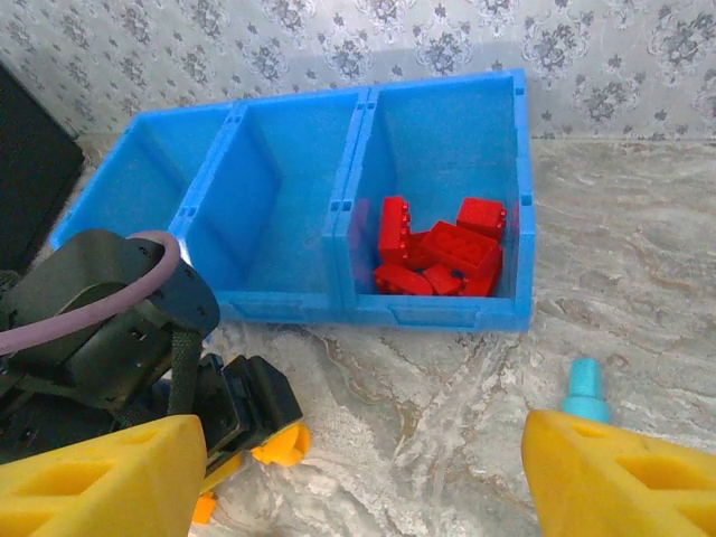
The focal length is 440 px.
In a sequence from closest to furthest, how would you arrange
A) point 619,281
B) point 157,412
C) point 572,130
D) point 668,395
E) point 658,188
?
point 157,412 < point 668,395 < point 619,281 < point 658,188 < point 572,130

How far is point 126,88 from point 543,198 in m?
0.638

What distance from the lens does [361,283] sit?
385 millimetres

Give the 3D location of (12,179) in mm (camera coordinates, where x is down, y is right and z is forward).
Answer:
(-120, -464, 579)

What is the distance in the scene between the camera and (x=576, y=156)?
19.19 inches

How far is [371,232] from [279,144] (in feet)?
0.645

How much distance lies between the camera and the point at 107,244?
0.184 meters

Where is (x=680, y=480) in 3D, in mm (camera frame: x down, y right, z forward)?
(33, 51, 68)

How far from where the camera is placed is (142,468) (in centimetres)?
6.9

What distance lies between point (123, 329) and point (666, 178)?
19.78 inches

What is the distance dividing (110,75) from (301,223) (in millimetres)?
428

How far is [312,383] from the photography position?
1.329 ft

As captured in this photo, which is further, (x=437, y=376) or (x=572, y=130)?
(x=572, y=130)

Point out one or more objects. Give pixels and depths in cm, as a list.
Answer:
- bin (448, 85): 43.2 cm
- red legos (442, 252): 39.3 cm

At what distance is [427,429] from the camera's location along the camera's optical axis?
0.358m

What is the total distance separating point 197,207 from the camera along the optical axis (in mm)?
411

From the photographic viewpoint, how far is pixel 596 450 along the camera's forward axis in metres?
0.071
